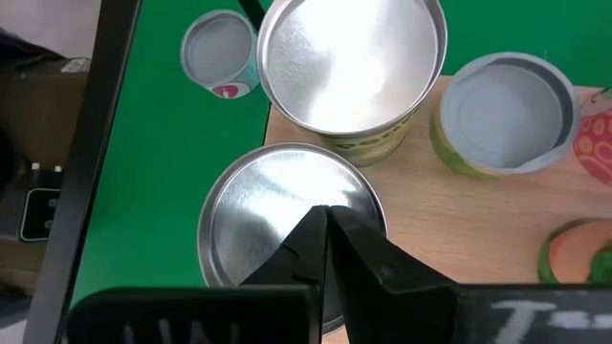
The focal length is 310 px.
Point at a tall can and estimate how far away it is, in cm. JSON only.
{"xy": [351, 53], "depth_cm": 11.4}
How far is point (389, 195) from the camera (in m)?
0.20
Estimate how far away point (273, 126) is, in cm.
21.5
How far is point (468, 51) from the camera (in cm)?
23.9
